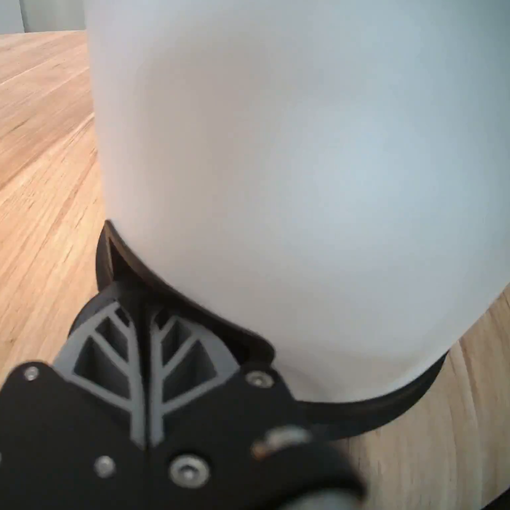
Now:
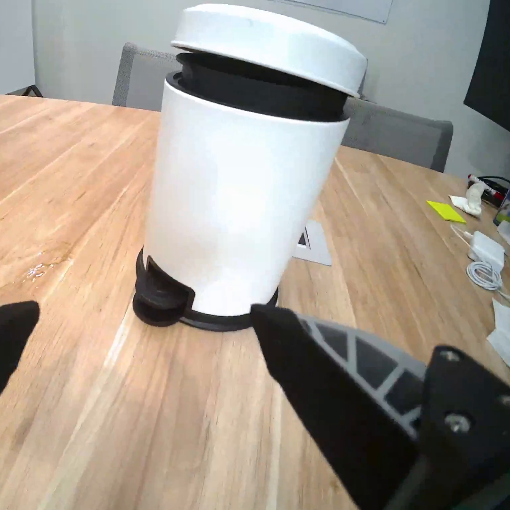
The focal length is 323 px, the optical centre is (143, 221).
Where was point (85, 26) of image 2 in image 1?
out of view
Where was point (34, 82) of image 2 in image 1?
hidden
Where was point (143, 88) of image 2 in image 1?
hidden
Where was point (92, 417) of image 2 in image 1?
out of view
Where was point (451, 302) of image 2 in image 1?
out of view
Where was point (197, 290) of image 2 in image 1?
[291, 344]
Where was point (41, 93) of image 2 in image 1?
hidden
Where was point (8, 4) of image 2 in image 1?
out of view
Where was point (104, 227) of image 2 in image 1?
[46, 171]
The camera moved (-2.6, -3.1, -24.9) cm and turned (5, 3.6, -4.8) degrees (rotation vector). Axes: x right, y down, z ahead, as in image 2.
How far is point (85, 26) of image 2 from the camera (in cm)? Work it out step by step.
Match in image 1: out of view, so can't triangulate
Estimated depth ≈ 256.0 cm
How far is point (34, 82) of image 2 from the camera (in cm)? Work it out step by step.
Match in image 1: hidden, so can't triangulate
Estimated depth ≈ 281.9 cm
